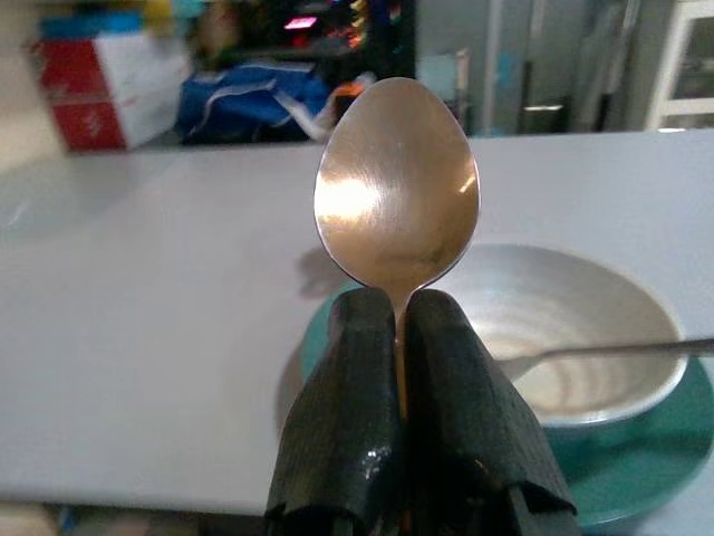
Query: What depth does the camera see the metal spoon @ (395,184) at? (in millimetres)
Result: Approximately 124 mm.
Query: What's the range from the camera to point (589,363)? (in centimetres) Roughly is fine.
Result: Approximately 25 cm.
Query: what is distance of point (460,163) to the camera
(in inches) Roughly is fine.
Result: Approximately 5 in.
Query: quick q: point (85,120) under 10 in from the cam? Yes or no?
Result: No.
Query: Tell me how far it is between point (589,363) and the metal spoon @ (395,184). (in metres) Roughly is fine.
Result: Approximately 0.19 m.
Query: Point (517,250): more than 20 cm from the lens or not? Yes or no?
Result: Yes.
